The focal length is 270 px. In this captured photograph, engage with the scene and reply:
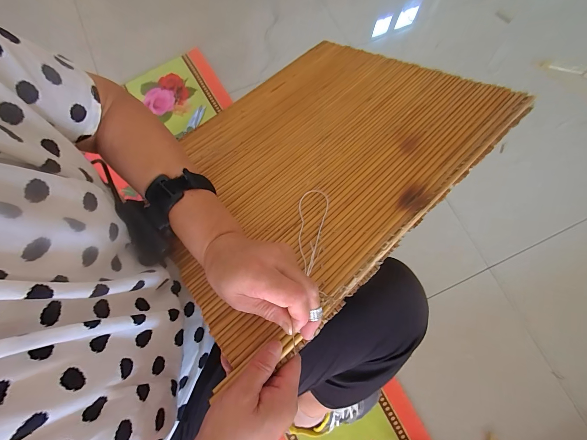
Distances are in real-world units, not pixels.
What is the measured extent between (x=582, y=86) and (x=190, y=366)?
1.340 metres

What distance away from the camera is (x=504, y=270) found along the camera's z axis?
717mm

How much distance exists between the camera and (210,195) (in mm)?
306

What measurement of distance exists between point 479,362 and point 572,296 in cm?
30.4

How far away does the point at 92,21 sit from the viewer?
1.617m

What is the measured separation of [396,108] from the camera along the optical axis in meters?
0.397

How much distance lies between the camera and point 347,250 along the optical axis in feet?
0.973

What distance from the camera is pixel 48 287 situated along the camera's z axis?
18.0 centimetres

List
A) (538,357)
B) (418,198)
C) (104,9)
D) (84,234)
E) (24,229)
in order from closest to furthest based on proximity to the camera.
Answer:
(24,229)
(84,234)
(418,198)
(538,357)
(104,9)

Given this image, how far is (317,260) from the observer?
0.299 metres

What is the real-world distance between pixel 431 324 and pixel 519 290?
0.811 feet

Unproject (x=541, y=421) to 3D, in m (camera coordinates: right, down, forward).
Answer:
(0.625, 0.506, 0.666)

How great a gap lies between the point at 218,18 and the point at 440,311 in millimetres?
2147

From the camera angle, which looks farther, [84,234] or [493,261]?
[493,261]

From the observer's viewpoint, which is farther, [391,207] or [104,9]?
[104,9]

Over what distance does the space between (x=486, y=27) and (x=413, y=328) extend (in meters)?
1.215

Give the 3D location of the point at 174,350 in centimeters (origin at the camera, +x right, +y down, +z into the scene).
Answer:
(-12.4, 13.8, 28.7)

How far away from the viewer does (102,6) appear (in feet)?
5.216

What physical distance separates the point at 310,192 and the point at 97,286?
0.788 ft

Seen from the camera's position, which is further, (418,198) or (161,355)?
(418,198)

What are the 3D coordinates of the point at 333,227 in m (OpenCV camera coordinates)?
(0.047, 0.008, 0.318)

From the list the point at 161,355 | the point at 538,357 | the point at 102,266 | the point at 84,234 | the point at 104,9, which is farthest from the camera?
the point at 104,9

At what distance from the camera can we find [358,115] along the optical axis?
1.346ft
